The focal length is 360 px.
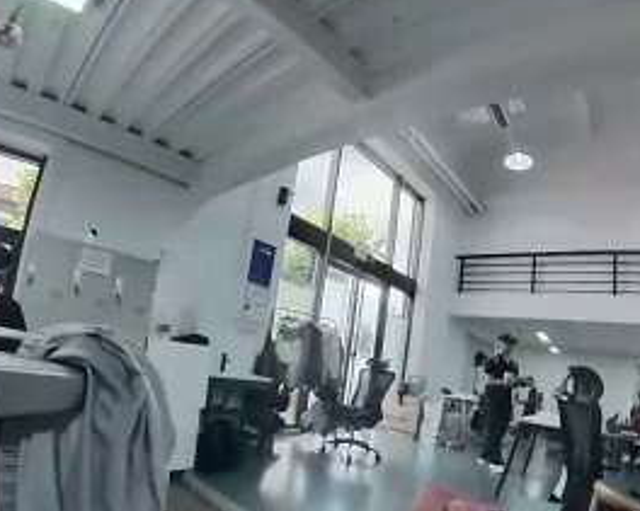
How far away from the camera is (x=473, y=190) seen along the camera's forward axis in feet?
25.12

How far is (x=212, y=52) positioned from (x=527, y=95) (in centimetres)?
169.5

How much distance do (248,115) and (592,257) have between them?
657.2cm

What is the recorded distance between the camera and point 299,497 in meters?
2.35

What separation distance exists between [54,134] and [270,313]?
266.0cm

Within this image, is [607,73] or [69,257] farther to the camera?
[69,257]

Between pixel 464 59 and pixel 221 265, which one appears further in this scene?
pixel 221 265

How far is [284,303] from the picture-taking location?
4569 mm

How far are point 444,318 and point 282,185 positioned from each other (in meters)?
4.30

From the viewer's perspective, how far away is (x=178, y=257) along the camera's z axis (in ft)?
9.20

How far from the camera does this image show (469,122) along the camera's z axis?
6.35 m

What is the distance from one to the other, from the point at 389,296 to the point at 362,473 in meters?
3.42

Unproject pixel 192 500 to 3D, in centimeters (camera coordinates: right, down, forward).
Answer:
(-93.3, 171.2, 214.4)

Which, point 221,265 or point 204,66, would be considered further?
point 221,265

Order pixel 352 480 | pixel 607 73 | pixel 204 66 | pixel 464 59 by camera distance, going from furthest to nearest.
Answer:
pixel 352 480
pixel 204 66
pixel 464 59
pixel 607 73

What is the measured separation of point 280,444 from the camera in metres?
3.78

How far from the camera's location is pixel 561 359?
6940 mm

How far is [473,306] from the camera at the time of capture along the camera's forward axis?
723.2 cm

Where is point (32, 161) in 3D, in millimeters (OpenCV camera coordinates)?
(-2334, -891, 2625)

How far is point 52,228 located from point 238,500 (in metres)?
2.48

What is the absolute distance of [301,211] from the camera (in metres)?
4.97

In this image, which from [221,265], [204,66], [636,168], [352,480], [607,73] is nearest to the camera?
[607,73]

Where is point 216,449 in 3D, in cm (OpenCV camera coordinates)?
(-83.8, 151.9, 257.3)
